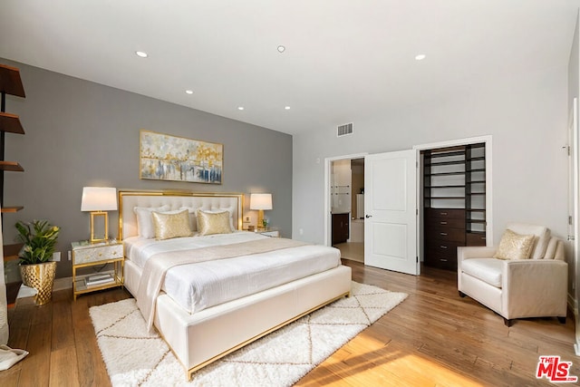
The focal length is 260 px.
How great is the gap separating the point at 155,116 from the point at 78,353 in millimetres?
3300

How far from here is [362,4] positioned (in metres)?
2.11

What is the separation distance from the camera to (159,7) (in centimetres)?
216

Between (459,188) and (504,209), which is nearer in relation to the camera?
(504,209)

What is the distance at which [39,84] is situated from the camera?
3.20 metres

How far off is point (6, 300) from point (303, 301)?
2434mm

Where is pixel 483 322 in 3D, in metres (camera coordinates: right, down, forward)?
(1.93, 1.28, 2.62)

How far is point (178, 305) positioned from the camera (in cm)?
198

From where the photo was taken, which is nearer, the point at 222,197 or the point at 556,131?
the point at 556,131

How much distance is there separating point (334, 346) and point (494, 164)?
10.8 feet

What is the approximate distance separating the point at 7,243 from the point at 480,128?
6182 mm

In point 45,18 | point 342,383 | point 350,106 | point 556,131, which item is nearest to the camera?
point 342,383

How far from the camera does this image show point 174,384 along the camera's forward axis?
1.71m

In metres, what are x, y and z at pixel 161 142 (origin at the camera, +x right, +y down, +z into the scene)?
(-2.06, -0.82, 4.22)

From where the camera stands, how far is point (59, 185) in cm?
335

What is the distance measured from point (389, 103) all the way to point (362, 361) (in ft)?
12.3

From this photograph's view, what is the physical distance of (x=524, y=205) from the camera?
3.37 m

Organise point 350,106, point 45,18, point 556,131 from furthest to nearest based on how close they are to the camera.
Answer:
point 350,106, point 556,131, point 45,18

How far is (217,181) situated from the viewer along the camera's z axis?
16.1ft

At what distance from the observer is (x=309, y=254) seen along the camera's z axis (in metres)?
2.82

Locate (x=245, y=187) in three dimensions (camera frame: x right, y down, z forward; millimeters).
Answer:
(-919, -130, 5387)

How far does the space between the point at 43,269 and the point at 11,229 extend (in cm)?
66

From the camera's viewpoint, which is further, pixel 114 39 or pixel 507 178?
pixel 507 178
